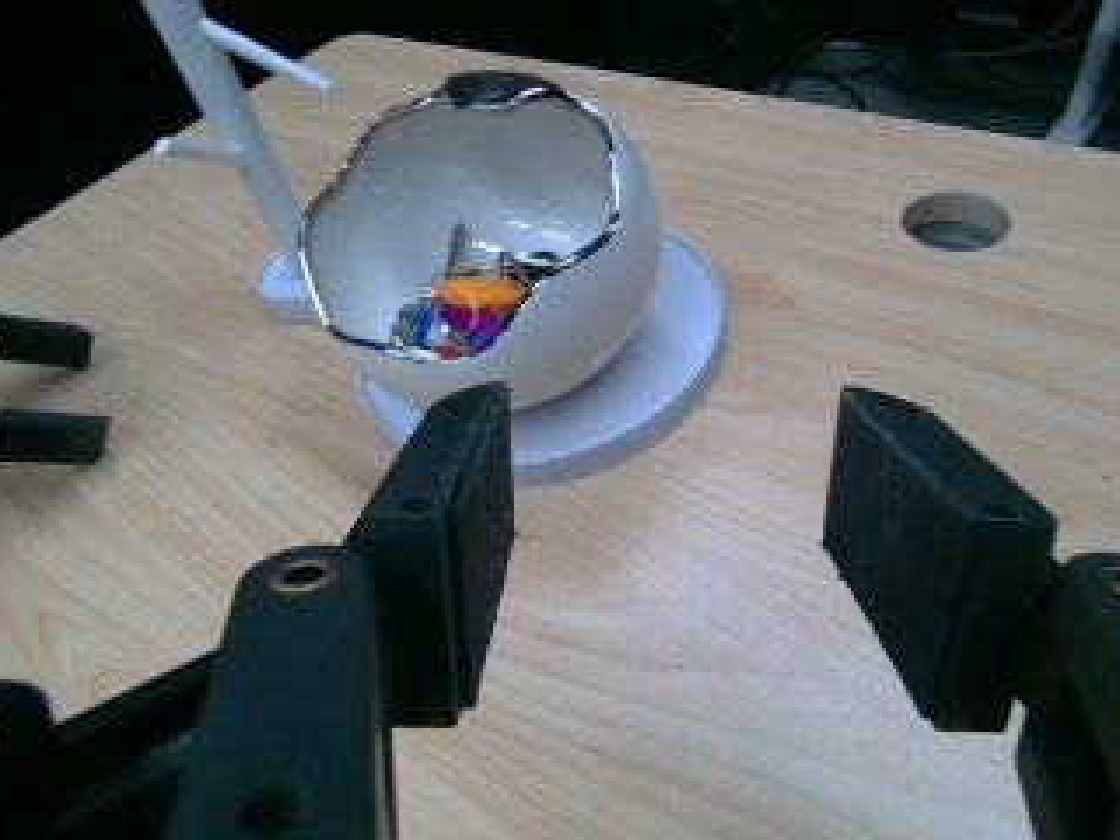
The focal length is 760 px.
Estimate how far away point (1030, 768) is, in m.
0.071
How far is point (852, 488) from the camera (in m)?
0.102
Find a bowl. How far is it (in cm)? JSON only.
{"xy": [481, 222], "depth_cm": 34.7}
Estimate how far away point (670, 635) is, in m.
0.252
